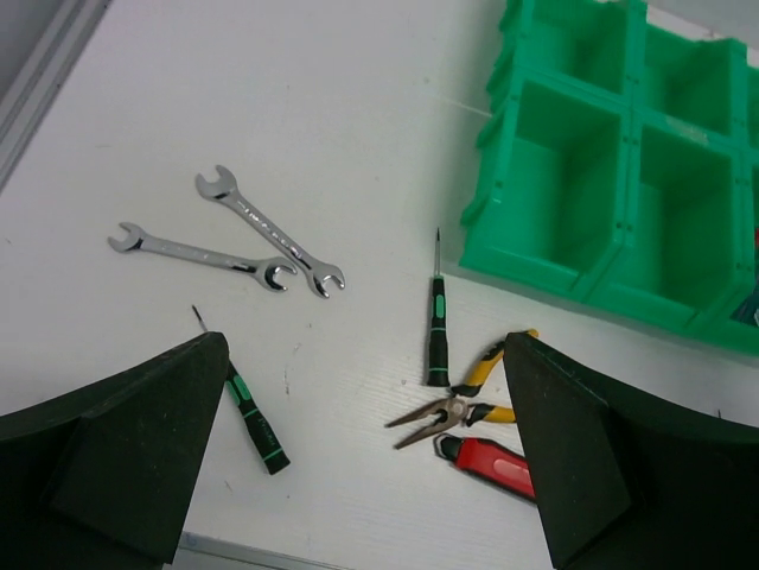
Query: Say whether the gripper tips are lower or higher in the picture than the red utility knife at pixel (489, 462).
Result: higher
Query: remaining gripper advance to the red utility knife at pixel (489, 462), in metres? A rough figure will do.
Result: 0.05 metres
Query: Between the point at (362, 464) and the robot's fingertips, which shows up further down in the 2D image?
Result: the point at (362, 464)
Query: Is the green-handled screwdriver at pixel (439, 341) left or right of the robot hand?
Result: right
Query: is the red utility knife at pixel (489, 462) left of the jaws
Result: nope
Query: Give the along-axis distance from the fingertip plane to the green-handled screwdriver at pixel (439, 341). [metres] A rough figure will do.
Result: 0.13 metres
